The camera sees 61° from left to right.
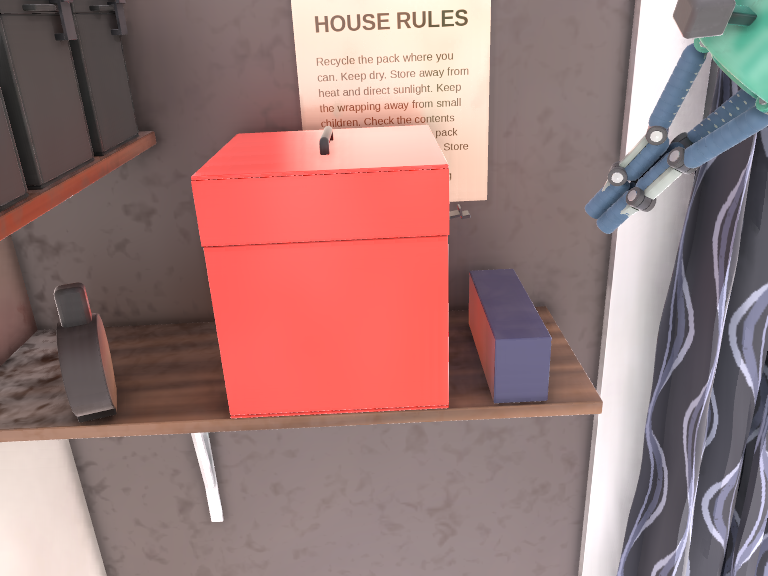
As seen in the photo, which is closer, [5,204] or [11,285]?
[5,204]

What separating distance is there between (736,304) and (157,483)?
0.904 meters

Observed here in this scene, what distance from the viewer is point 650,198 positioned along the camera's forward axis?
49.4 centimetres

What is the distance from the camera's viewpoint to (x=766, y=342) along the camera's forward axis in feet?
2.813

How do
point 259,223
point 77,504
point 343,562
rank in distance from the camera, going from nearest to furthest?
point 259,223
point 77,504
point 343,562

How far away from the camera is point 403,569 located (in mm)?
1141

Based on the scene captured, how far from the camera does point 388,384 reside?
2.297ft

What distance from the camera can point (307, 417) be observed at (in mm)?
715

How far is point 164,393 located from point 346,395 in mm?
228

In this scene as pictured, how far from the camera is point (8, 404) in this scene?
2.495 feet

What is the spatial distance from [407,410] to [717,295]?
0.418 metres

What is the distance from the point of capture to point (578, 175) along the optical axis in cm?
87.1

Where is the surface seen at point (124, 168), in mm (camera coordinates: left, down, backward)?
(341, -157, -855)

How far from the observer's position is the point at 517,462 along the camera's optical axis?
1.055 metres

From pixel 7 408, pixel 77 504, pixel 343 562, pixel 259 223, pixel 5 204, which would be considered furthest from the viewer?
pixel 343 562

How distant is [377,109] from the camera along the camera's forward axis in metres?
0.830

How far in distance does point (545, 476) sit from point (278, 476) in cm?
43.6

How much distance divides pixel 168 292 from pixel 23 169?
0.388 meters

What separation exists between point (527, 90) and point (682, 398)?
0.478 m

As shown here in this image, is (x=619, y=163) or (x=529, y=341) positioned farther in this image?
(x=529, y=341)

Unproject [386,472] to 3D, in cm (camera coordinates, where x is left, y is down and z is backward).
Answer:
(-0.4, 30.0, -105.8)

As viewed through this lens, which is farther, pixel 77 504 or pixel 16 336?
pixel 77 504

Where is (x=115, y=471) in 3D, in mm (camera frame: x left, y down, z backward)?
(432, 295, -1046)
